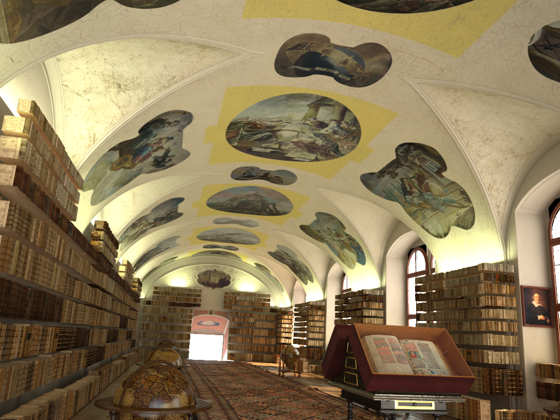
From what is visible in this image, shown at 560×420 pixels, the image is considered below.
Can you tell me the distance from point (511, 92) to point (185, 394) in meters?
8.37

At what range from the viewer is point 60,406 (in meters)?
8.39

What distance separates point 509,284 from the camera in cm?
1252

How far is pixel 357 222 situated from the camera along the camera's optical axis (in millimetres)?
19410

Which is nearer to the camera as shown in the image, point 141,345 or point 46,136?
point 46,136

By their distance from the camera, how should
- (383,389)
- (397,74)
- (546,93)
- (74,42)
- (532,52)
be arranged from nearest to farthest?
(383,389) < (74,42) < (532,52) < (546,93) < (397,74)

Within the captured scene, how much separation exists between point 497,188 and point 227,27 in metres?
8.00

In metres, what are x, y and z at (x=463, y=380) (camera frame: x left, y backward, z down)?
(-2.08, -5.49, 1.82)

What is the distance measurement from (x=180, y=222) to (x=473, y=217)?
14.4 m

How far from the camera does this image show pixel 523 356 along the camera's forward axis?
11.8m

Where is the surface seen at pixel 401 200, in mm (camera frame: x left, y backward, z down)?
(-3905, -15633, -621)

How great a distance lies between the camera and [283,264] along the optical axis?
103 feet

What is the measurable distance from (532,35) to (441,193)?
19.9 feet

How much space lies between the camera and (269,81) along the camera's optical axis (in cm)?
1104

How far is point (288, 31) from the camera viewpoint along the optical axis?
9.20 meters

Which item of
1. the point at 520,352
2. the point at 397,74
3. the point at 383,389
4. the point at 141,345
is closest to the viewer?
the point at 383,389

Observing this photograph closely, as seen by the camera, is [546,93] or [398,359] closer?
[398,359]

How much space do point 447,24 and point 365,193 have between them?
847 centimetres

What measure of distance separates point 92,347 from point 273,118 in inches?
352

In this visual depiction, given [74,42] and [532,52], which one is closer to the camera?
[74,42]

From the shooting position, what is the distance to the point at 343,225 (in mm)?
20156

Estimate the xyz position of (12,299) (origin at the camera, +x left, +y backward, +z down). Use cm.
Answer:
(362, -656, 108)

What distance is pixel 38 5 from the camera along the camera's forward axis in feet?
19.5
